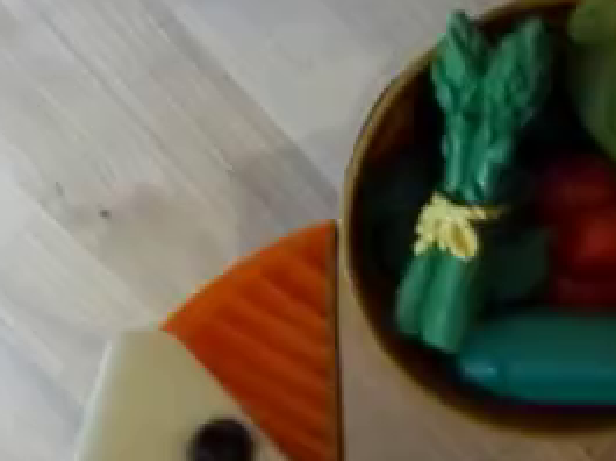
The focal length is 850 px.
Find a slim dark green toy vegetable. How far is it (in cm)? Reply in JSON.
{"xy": [486, 77], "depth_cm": 26.4}
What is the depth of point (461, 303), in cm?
27.2
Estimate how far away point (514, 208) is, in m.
0.293
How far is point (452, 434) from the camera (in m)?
0.378
